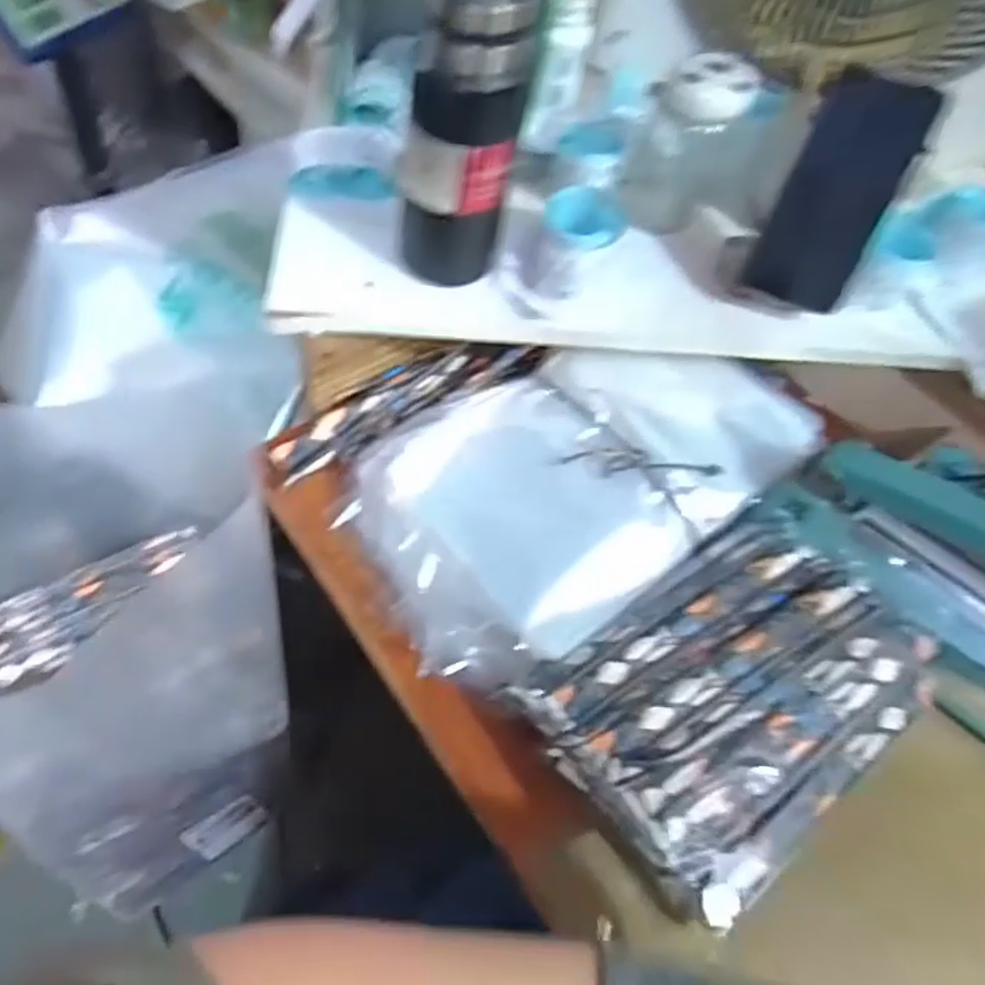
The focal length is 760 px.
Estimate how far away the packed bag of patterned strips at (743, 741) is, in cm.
50.6
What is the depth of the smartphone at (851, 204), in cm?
57.2
